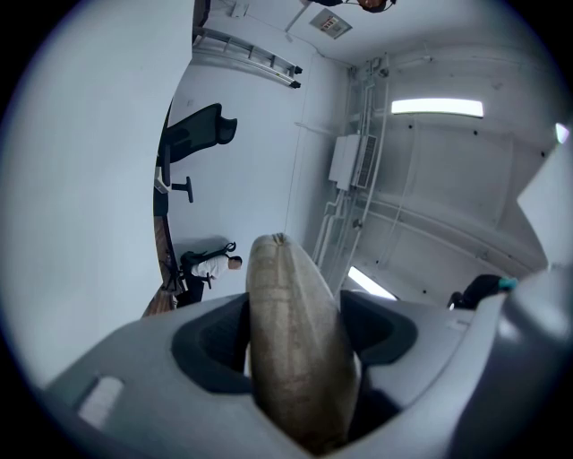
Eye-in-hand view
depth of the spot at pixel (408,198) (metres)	1.714
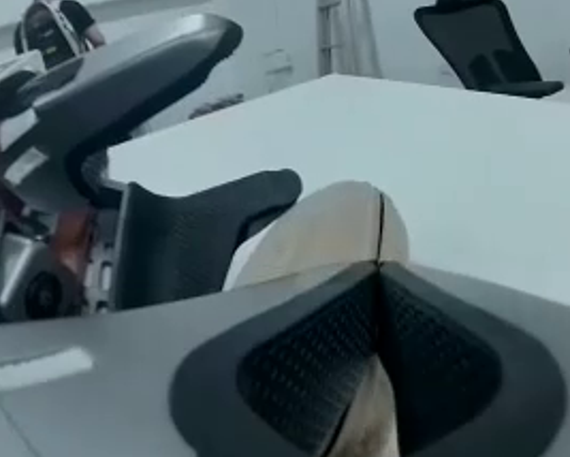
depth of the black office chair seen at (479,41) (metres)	0.920
